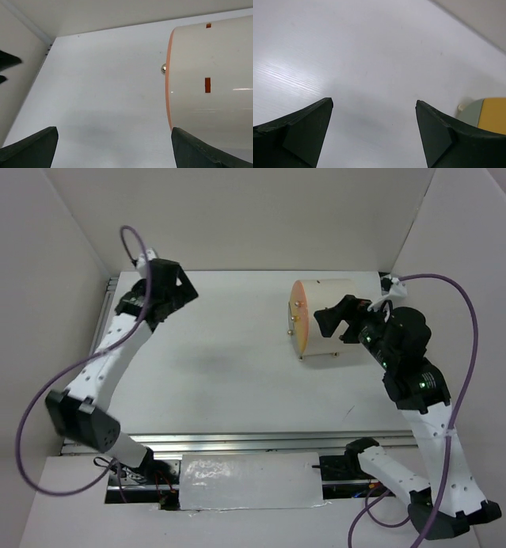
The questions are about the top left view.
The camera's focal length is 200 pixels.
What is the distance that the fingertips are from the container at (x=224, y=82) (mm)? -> About 202 mm.
